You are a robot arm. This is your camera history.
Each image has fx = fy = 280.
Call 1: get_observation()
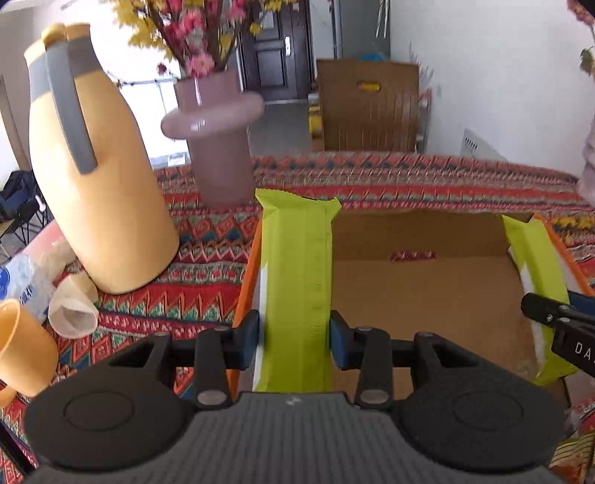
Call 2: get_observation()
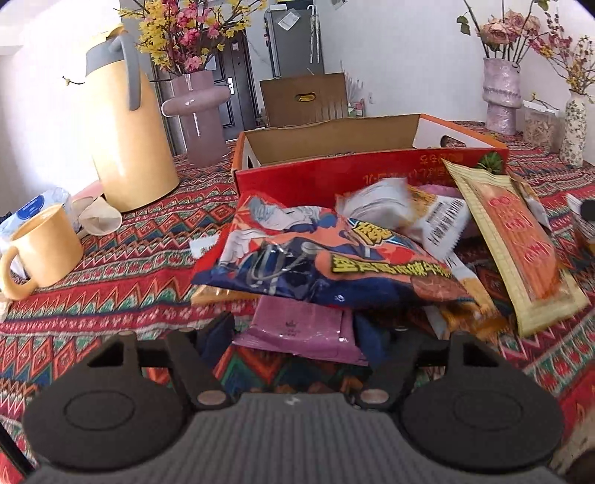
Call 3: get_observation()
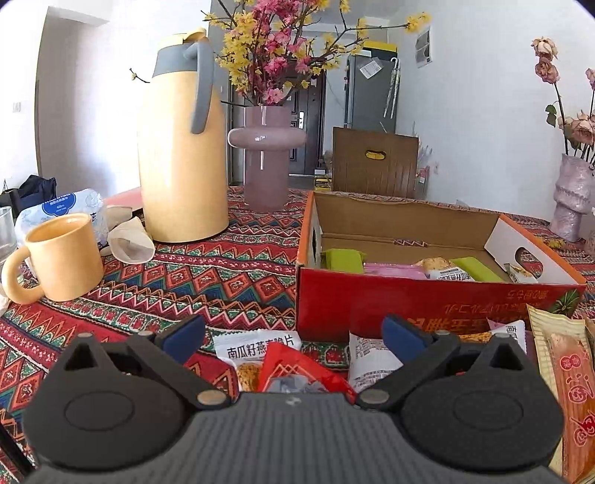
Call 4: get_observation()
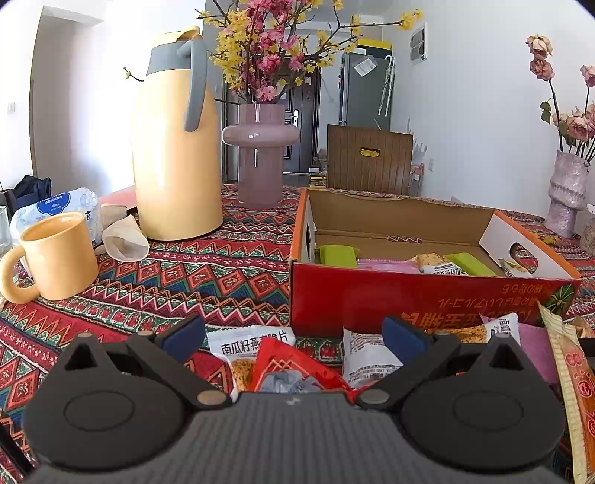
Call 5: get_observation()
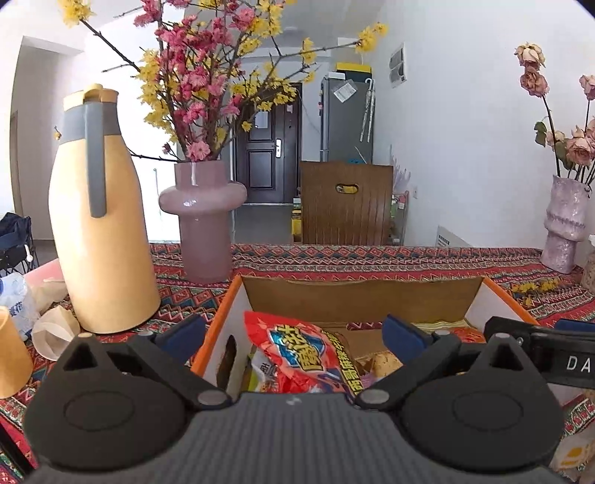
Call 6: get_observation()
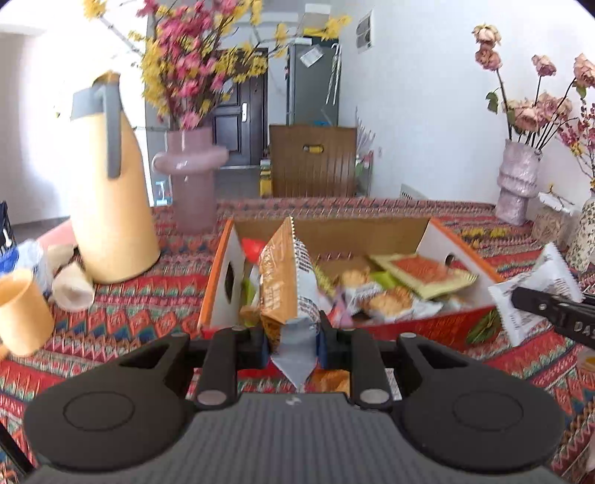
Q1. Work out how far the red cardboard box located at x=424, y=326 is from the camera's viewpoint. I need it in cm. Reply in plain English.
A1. Approximately 22.0cm.

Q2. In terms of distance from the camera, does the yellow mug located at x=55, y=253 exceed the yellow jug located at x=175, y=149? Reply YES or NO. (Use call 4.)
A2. NO.

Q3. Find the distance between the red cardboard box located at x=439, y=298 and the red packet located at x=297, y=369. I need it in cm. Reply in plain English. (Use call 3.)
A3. Around 11.9cm.

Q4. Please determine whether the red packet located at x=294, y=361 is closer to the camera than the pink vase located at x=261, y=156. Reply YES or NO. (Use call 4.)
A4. YES.

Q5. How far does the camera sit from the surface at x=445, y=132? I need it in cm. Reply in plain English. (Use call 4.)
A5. 153.7cm.

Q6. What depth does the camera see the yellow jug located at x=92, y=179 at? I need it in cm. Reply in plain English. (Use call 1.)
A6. 20.5cm, roughly.

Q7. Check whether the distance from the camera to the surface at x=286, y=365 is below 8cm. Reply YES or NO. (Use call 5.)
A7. NO.

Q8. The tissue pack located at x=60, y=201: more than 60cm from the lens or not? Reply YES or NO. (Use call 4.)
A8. NO.

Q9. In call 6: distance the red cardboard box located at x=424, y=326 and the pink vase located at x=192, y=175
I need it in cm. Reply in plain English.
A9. It's about 43.9cm.

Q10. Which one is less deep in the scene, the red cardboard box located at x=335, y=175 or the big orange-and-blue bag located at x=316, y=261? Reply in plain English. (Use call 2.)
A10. The big orange-and-blue bag, by the look of it.

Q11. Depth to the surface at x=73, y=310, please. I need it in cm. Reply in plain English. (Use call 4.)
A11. 21.9cm or so.

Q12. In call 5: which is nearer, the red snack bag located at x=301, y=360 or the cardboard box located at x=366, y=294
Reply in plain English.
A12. It's the red snack bag.

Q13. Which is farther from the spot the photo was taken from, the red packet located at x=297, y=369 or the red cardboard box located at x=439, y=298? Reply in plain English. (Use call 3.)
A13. The red cardboard box is more distant.

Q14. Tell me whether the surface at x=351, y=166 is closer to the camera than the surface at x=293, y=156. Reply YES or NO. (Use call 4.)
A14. YES.

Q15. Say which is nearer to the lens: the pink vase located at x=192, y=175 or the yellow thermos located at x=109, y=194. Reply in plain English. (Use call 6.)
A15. The nearer one is the yellow thermos.

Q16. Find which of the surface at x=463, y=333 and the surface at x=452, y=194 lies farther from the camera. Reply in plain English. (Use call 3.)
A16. My answer is the surface at x=452, y=194.

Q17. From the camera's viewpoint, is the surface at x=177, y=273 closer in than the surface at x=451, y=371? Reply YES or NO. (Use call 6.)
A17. NO.

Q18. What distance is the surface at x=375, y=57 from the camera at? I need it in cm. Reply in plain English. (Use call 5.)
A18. Roughly 240.1cm from the viewpoint.

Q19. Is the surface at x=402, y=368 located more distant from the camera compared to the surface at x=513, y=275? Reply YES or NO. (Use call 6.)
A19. NO.

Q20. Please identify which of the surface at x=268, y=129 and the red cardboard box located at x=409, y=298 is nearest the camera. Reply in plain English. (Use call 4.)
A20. The red cardboard box located at x=409, y=298, it seems.

